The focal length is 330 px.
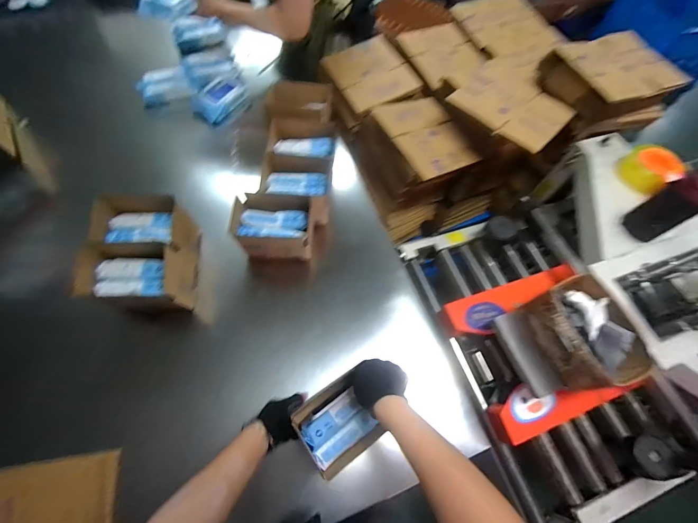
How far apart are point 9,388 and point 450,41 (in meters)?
1.665

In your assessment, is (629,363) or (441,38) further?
(441,38)

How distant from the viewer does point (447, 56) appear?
109.2cm

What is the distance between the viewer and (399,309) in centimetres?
115.7

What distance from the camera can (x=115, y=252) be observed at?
2.286 ft

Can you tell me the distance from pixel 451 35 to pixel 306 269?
0.966m

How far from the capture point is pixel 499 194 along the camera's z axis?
3.895ft

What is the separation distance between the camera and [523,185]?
1.181m

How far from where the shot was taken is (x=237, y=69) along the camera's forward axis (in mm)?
1133

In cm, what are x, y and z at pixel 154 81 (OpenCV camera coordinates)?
(-59.0, -54.7, 98.6)

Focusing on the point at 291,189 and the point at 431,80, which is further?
the point at 431,80

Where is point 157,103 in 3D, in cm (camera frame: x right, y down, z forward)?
(-59.6, -49.2, 101.2)

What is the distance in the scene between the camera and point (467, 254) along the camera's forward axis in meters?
0.920

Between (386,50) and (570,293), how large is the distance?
0.935 metres

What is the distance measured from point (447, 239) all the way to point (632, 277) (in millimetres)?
409

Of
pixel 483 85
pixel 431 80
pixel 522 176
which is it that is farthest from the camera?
pixel 522 176

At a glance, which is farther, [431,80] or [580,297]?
[431,80]

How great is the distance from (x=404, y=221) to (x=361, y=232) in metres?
0.209

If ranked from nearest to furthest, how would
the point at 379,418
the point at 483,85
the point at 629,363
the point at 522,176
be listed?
1. the point at 379,418
2. the point at 629,363
3. the point at 483,85
4. the point at 522,176

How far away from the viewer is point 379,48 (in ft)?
3.582

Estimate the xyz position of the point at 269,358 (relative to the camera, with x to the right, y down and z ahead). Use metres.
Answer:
(-0.245, 0.301, 1.011)

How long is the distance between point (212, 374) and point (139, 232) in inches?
17.75

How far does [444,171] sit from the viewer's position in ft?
2.767
